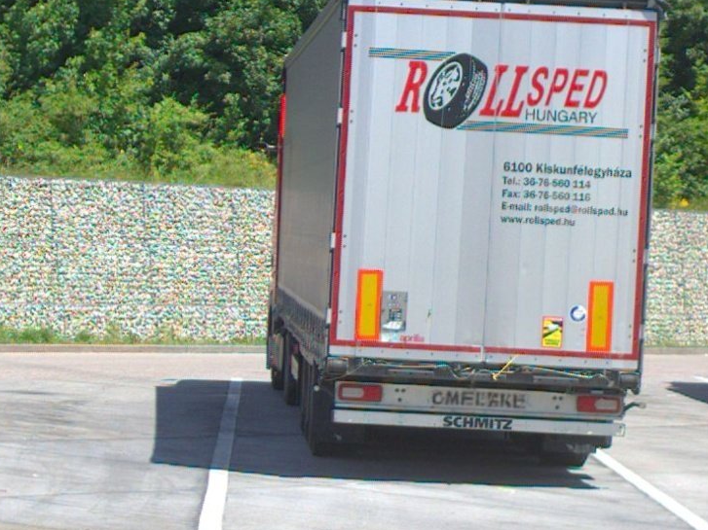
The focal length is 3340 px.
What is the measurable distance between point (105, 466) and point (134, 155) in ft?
102

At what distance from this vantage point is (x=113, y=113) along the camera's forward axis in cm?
5639

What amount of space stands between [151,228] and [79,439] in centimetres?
2447

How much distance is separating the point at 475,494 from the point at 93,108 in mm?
31047

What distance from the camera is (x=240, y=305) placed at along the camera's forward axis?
55255mm

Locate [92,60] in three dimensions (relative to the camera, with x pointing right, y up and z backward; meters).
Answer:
(-4.54, 3.52, -57.94)

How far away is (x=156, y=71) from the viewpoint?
191 ft

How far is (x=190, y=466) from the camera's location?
2729 centimetres

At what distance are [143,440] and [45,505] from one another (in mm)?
7120

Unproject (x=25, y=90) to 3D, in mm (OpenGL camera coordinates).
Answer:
(-5494, 2898, -55950)

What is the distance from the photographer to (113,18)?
57.7 meters

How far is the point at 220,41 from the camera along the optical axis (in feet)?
193

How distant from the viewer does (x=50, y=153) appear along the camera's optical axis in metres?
55.9

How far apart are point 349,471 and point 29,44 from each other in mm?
29673

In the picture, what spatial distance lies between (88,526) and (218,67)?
129 ft

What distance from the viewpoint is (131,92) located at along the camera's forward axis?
57424 mm

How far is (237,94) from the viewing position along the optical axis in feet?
197

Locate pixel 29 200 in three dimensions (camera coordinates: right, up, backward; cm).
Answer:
(-511, 101, -5247)
